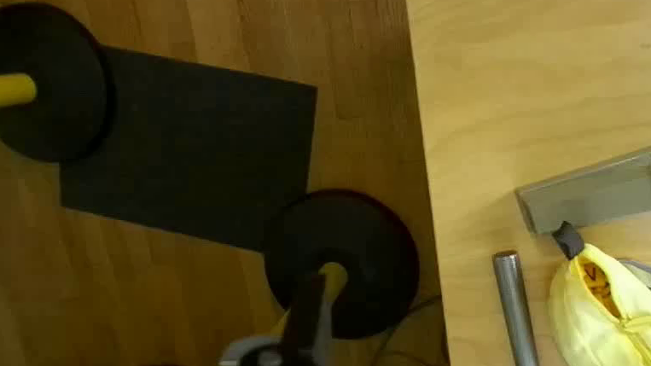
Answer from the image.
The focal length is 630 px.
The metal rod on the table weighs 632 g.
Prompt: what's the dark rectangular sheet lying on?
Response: It's lying on the wood floor.

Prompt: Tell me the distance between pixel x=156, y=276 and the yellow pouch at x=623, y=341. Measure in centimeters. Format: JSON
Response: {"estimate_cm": 127}

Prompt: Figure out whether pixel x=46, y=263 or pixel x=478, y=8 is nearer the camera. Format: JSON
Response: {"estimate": "pixel x=478, y=8"}

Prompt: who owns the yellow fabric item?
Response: Can't tell who owns it from the photo.

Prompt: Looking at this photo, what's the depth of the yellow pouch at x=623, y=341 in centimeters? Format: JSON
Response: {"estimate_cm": 45}

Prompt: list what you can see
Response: Black discs with yellow poles, dark rectangular sheet, wood floor, light wood tabletop, grey bar, metal rod, yellow fabric item, cable

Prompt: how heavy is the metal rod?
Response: The metal rod weighs 632 g.

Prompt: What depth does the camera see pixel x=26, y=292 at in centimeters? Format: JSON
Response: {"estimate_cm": 170}

